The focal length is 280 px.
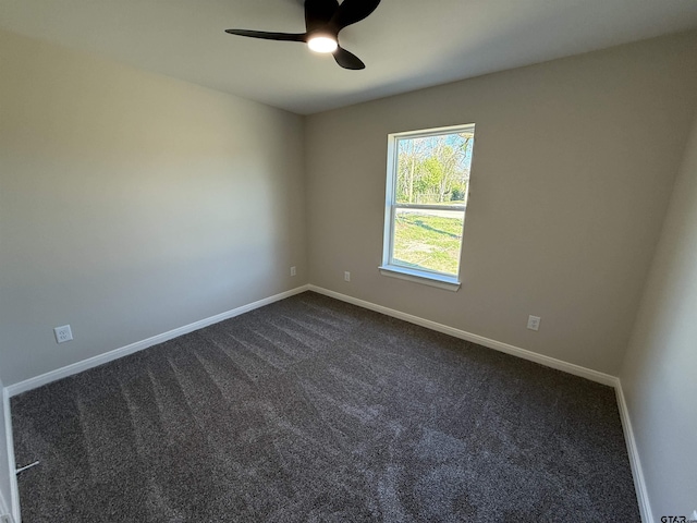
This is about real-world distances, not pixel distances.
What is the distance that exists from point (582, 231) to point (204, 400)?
9.40ft

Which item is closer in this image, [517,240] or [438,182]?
[517,240]

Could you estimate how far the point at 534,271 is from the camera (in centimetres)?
221

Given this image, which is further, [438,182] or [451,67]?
[438,182]

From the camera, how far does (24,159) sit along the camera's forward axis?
70.4 inches

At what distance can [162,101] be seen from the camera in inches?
90.7

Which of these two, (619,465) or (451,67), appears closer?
(619,465)

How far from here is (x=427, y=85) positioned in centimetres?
243

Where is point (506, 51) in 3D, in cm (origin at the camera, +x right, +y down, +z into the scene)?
(103, -137, 182)

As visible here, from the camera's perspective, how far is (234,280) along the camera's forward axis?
3098mm

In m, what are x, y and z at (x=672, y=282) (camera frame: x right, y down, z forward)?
(1.70, 0.11, 1.46)

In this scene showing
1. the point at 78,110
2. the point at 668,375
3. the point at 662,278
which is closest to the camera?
the point at 668,375

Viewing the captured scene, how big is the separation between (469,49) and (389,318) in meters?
2.40

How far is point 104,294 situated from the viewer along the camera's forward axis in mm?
2217

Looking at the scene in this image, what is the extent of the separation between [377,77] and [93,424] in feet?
10.1

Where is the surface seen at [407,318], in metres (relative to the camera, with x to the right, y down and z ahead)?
(0.64, 0.62, 3.02)

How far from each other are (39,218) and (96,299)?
2.19 ft

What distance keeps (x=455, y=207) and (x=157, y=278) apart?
2.77m

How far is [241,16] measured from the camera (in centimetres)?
151

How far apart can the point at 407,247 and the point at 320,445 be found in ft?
6.68

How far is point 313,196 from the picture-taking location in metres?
3.60

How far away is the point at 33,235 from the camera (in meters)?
1.87

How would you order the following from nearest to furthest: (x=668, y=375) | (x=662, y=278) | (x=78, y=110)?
(x=668, y=375) → (x=662, y=278) → (x=78, y=110)
